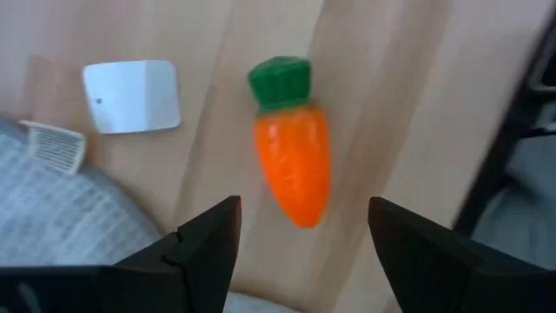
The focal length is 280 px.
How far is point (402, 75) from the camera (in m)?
0.230
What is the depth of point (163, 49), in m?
0.185
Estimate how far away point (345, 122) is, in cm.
22.7
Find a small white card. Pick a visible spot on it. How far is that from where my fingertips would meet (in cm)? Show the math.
Where the fingertips would meet: pixel (306, 208), depth ≈ 11.0 cm
Small white card: pixel (132, 96), depth ≈ 14.8 cm
Ahead = object depth − fingertip depth = 14.8 − 11.0 = 3.8 cm
Right of the fingertips ≈ -8.9 cm
Down from the fingertips ≈ -5.3 cm
Straight-line distance = √(ahead² + right² + down²) = √(3.8² + (-8.9)² + (-5.3)²) = 11.0 cm
